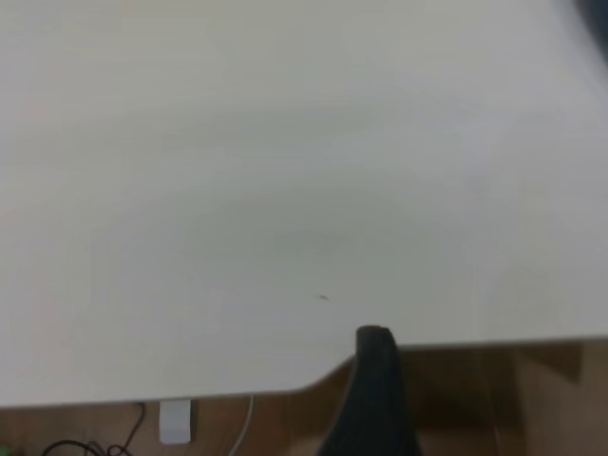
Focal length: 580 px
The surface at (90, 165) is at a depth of 16.9 in.
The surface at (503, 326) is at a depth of 14.7 in.
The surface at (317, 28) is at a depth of 19.1 in.
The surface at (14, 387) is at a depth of 14.1 in.
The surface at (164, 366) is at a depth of 14.3 in.
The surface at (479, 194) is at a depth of 16.4 in.
